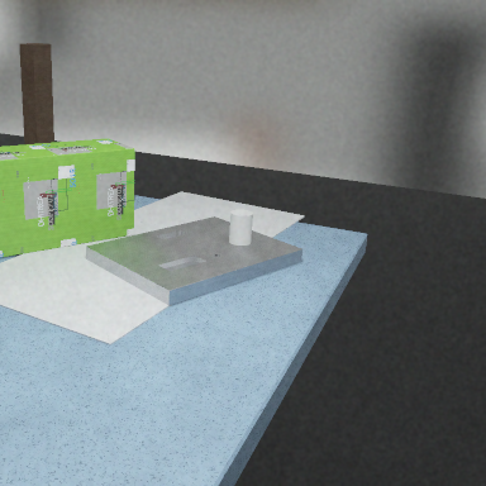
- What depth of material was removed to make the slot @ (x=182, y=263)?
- Roughly 0.2 inches
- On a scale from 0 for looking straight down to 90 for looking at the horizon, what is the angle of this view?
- Roughly 70°
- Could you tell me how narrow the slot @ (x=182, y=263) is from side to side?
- Roughly 0.8 inches
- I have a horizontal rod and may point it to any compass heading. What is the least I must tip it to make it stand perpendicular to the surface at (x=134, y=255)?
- Roughly 90°
